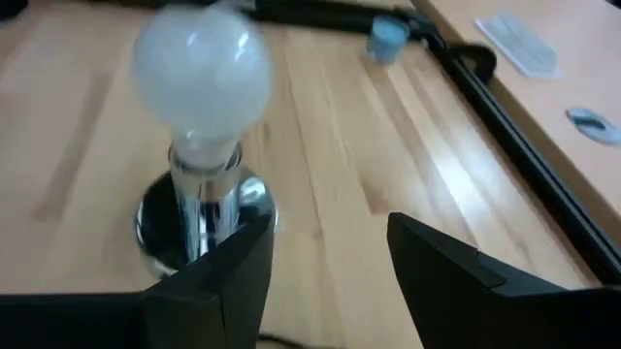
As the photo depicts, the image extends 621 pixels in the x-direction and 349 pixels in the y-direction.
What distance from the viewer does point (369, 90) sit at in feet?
1.286

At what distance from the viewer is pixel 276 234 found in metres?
0.241

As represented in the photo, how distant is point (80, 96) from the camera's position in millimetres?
289

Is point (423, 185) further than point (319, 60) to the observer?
No

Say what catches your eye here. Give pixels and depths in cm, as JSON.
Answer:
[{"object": "lightbulb", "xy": [201, 72], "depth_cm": 12.0}, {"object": "socket", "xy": [205, 207], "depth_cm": 19.3}]

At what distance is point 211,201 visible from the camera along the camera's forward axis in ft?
0.621

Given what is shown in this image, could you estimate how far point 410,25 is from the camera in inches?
19.66

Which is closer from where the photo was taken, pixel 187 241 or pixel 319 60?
pixel 187 241

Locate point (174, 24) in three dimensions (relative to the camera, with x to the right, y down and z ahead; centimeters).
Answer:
(-5.0, -5.5, 11.8)

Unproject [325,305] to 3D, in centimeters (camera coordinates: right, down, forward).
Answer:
(1.1, 9.1, 21.4)

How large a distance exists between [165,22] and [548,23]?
33.84 inches

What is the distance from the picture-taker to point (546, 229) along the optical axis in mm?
303

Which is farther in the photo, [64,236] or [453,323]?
[64,236]

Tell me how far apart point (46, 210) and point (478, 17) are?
0.738m

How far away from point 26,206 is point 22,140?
0.067 meters

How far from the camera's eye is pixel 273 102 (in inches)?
13.35

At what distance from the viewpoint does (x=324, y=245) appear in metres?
0.243

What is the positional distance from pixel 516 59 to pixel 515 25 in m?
0.080
